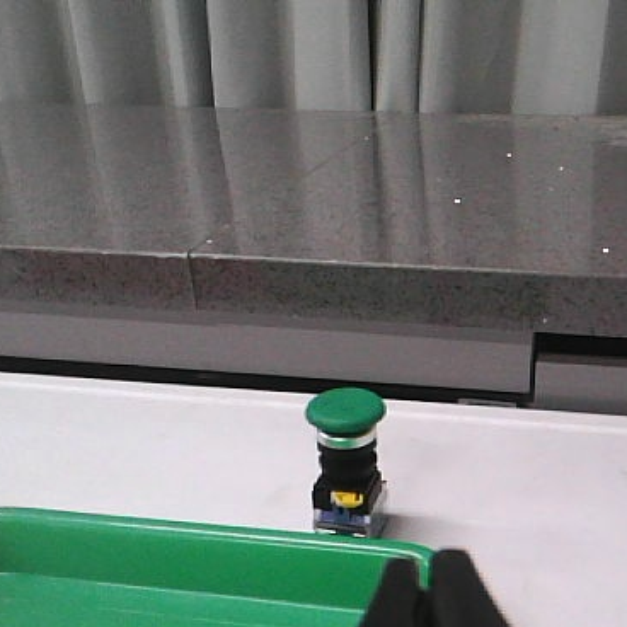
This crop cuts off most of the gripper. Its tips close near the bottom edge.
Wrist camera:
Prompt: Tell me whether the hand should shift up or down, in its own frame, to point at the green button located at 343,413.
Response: down

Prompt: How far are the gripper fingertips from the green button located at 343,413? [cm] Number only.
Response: 27.9

